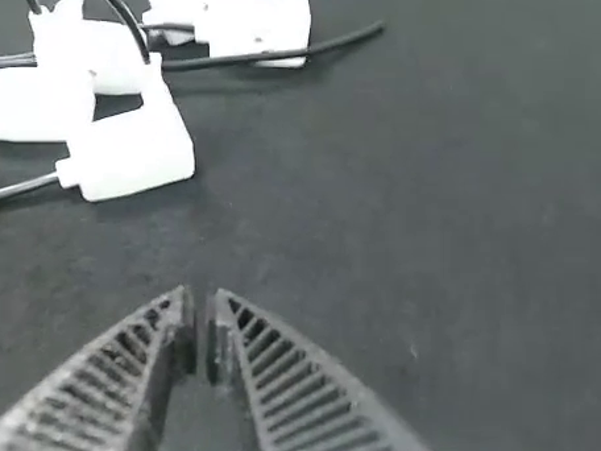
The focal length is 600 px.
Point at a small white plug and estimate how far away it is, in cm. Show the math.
Position in the image: (132, 152)
Endpoints: (70, 153), (178, 112)
Apparent size = √((178 − 70)² + (153 − 112)²) = 116 px
True size ≈ 4.7 cm
Depth = focal length × true size ÷ apparent size = 600 × 4.7 ÷ 116 = 24.3 cm
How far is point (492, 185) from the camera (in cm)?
25.2
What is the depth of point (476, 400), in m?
0.203
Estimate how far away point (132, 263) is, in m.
0.230
